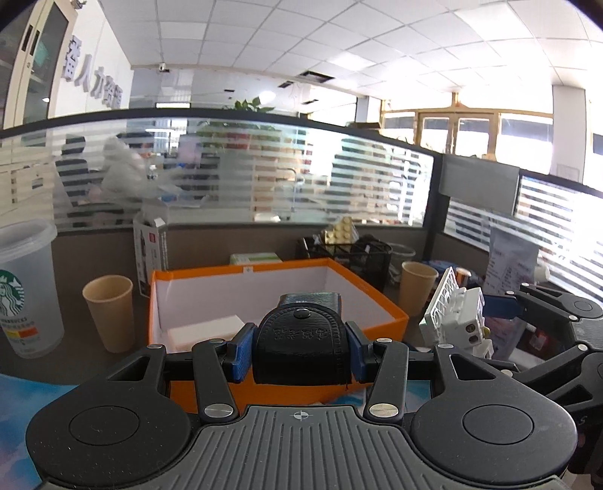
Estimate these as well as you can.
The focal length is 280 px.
What is the Euclidean distance between the surface at x=202, y=249 and the surface at x=331, y=26?
(a) 3.158 m (b) 4.684 m
a
What is the Euclidean distance between the surface at x=160, y=298 and the surface at x=448, y=95?
(a) 5.104 m (b) 2.957 m (c) 8.811 m
a
What is the Euclidean distance between the surface at x=475, y=186 and the surface at x=522, y=213?
(a) 0.676 m (b) 1.445 m (c) 0.148 m (d) 0.316 m
c
